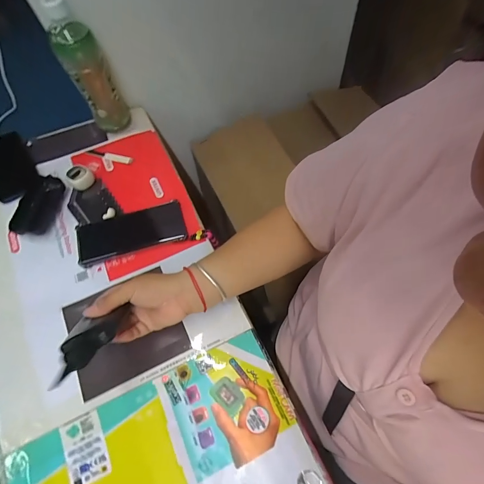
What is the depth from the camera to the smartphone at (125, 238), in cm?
48.2
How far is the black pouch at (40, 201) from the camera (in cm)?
49.6
